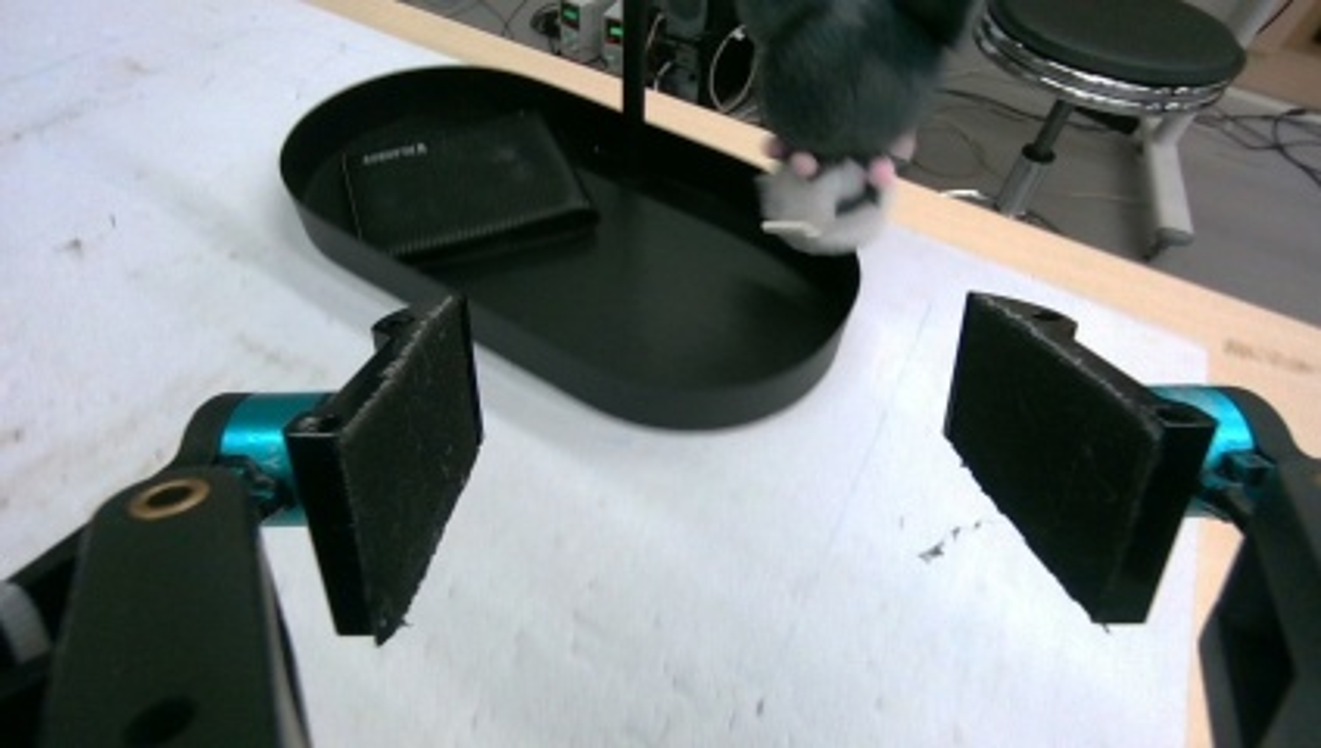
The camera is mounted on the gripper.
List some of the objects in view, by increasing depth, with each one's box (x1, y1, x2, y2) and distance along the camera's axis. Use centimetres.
- black oval tray: [280, 69, 860, 430], 31.5 cm
- black wallet: [343, 112, 595, 262], 33.6 cm
- black round stool: [975, 0, 1246, 252], 79.0 cm

